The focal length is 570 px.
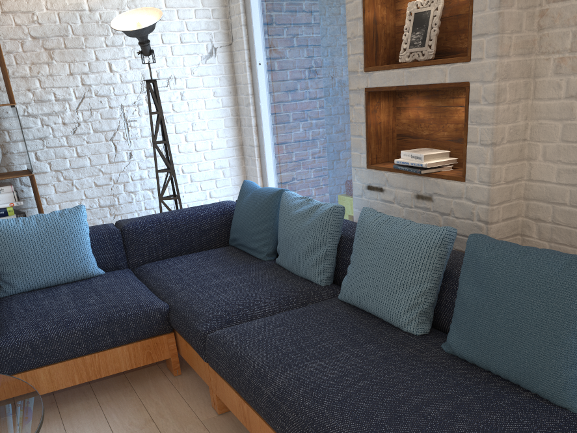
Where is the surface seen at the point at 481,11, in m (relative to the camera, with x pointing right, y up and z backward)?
(0.69, 0.71, -2.20)

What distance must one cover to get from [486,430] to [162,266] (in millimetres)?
2242

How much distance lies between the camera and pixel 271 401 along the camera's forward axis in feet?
5.83

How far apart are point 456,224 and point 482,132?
1.28 feet

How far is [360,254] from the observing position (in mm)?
2333

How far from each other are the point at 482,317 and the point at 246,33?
10.5 ft

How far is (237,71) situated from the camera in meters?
4.56

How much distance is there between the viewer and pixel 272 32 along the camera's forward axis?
4.18 m

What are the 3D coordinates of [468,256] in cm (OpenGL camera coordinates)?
(59, -13, -187)

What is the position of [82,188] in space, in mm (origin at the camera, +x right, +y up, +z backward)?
(-1471, 189, -4195)

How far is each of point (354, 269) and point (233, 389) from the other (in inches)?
27.5

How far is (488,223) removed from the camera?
7.45 ft

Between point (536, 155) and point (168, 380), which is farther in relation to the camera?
point (168, 380)

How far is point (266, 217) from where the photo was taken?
3.20 meters

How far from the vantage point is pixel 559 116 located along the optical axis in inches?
84.7

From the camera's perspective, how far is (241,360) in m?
2.05

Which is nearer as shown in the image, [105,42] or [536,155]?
[536,155]

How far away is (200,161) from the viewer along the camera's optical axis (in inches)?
180

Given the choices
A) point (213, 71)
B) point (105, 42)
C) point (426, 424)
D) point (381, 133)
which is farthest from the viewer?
point (213, 71)

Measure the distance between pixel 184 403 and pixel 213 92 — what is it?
2.70 meters

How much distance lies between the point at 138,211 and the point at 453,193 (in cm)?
269

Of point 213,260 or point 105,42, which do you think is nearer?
point 213,260

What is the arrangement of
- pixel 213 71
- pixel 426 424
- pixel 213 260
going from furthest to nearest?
1. pixel 213 71
2. pixel 213 260
3. pixel 426 424
